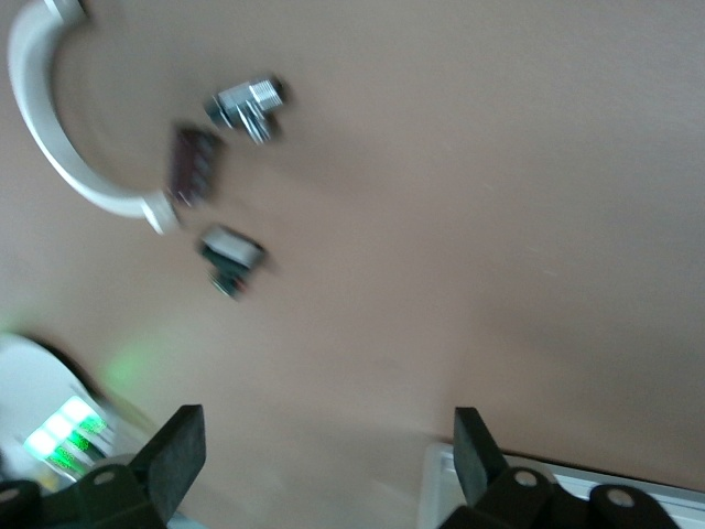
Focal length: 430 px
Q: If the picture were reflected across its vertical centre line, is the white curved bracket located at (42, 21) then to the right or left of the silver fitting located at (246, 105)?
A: right
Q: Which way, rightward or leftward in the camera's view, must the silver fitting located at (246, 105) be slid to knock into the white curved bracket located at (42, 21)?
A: leftward
